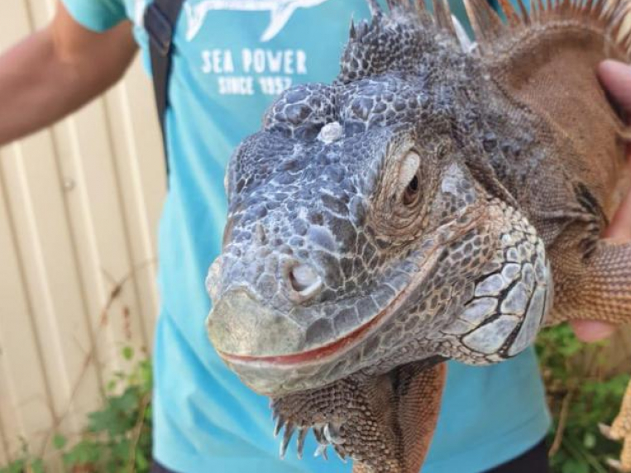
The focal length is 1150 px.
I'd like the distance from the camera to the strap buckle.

Roughly 1012 millimetres from the viewpoint.

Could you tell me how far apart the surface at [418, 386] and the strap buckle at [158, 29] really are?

I get 427 millimetres.

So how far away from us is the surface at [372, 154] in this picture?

Maybe 634 millimetres.

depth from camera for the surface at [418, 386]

Somewhere near 771 millimetres.

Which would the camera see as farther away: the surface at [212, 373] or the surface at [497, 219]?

That's the surface at [212, 373].

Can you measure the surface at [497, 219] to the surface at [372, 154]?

Roughly 106 millimetres in a straight line.

